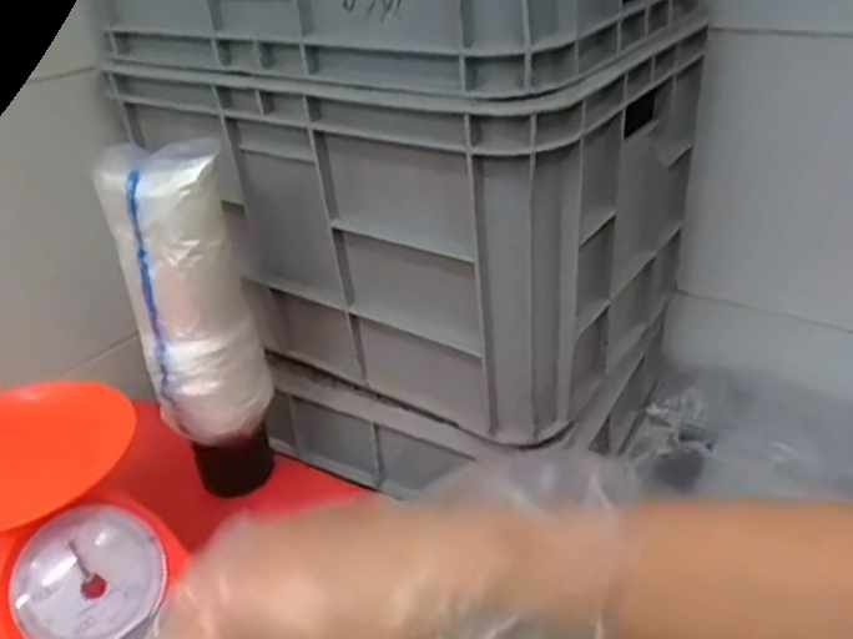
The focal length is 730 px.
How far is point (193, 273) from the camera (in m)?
0.561
